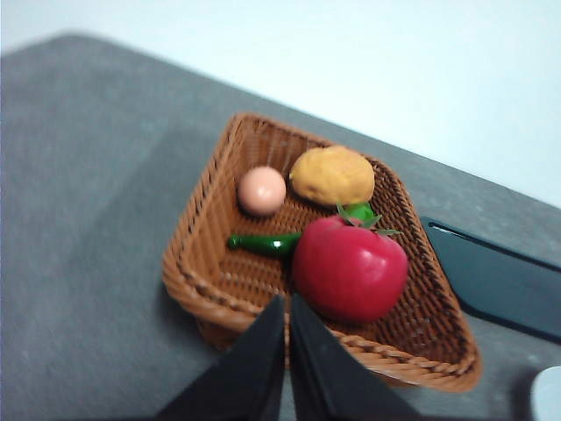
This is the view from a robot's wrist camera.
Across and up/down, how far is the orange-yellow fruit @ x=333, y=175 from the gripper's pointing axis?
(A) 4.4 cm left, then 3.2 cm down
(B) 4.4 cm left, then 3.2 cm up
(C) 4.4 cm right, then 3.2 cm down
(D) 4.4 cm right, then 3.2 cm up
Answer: C
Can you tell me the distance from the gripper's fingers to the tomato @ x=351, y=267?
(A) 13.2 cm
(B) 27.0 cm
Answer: A
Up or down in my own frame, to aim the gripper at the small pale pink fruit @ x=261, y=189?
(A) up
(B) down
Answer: B
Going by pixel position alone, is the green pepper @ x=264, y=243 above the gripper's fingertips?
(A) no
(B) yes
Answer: B
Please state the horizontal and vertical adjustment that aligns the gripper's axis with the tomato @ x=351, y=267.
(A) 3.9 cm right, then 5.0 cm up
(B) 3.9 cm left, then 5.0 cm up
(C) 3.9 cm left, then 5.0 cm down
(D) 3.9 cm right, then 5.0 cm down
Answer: D
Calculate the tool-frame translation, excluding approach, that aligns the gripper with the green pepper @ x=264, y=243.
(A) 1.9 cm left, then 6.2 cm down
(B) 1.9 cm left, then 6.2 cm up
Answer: A
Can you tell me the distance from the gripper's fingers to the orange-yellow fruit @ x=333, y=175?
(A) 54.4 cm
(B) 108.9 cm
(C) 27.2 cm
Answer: C
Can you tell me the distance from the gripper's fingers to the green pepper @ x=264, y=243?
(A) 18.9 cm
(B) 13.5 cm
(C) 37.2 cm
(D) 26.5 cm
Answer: A
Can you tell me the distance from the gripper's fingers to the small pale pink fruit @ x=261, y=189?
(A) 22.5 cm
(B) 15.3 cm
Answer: A
